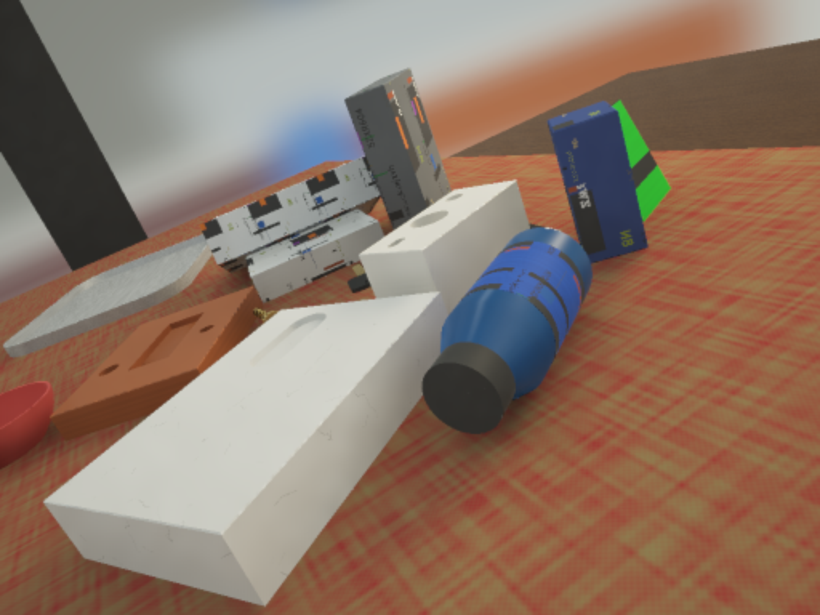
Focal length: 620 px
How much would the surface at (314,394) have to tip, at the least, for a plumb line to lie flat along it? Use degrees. 90
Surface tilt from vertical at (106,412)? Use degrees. 0
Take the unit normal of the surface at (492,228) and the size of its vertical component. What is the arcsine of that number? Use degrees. 0
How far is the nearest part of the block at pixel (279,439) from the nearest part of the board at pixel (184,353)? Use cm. 4
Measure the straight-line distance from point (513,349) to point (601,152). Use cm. 14
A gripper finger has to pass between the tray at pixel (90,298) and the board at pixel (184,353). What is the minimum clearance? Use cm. 13
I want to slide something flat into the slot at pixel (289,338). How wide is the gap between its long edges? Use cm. 2
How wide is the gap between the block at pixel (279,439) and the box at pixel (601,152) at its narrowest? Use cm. 9
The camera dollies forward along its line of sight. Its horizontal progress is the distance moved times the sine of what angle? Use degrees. 69
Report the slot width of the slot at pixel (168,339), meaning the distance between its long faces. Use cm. 3
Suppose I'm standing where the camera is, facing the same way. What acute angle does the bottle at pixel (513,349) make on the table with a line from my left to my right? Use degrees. 61
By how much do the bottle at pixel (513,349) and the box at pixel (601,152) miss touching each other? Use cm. 5
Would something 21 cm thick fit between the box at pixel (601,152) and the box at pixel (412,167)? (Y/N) N.
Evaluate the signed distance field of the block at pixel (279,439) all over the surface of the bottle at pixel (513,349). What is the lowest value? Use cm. 2
